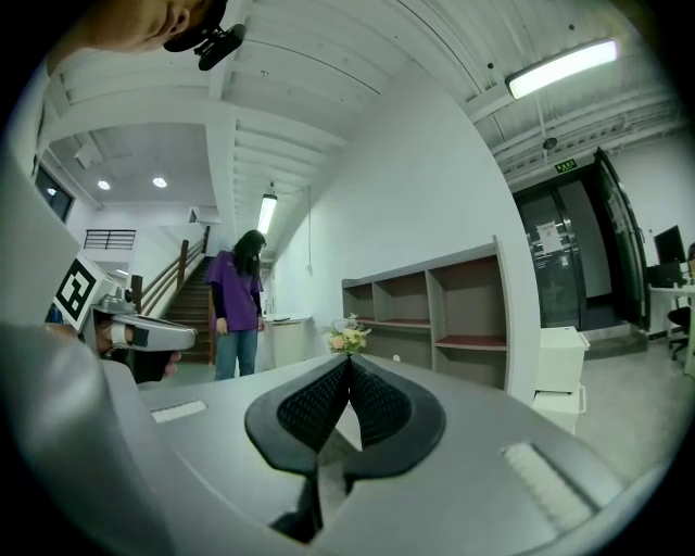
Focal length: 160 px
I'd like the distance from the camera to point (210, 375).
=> around 1489 millimetres
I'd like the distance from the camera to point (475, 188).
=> around 505 millimetres
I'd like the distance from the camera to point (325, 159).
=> around 1777 millimetres
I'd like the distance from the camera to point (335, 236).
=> around 1472 millimetres
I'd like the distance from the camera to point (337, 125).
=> around 1313 millimetres
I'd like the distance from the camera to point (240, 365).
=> around 1024 millimetres
